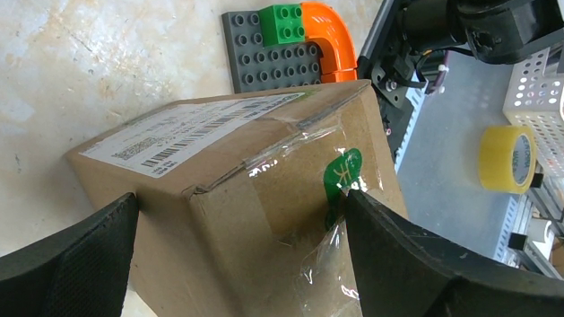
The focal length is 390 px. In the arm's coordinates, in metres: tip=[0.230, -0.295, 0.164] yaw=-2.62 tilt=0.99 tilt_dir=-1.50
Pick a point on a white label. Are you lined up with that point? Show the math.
White label: at (174, 143)
Where the gripper would land, going straight down: (243, 200)
Gap right in the picture ≈ -0.013 m
Gap up in the picture ≈ 0.021 m
Picture right, in the arm's axes = (cos(yaw), sin(yaw)) = (cos(-2.62), sin(-2.62)) = (-0.867, -0.498)
Picture up, in the arm's axes = (-sin(yaw), cos(yaw)) = (0.498, -0.867)
Move = gap right × picture right + gap up × picture up = -0.013 × (-0.867, -0.498) + 0.021 × (0.498, -0.867) = (0.022, -0.012) m
New position = tip + move = (0.230, -0.295) + (0.022, -0.012) = (0.252, -0.307) m
Length of the move = √(0.022² + (-0.012)²) = 0.025 m
Lined up (within 0.02 m)? 0.025 ≥ 0.02, so no
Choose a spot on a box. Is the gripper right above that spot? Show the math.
Box: at (235, 163)
Where the gripper would land, going straight down: (243, 200)
Gap right in the picture ≈ -0.017 m
Gap up in the picture ≈ 0.016 m
Picture right, in the arm's axes = (cos(yaw), sin(yaw)) = (cos(-2.62), sin(-2.62)) = (-0.867, -0.498)
Picture up, in the arm's axes = (-sin(yaw), cos(yaw)) = (0.498, -0.867)
Move = gap right × picture right + gap up × picture up = -0.017 × (-0.867, -0.498) + 0.016 × (0.498, -0.867) = (0.023, -0.005) m
New position = tip + move = (0.230, -0.295) + (0.023, -0.005) = (0.253, -0.300) m
Length of the move = √(0.023² + (-0.005)²) = 0.024 m
Lined up (within 0.02 m)? 0.024 ≥ 0.02, so no
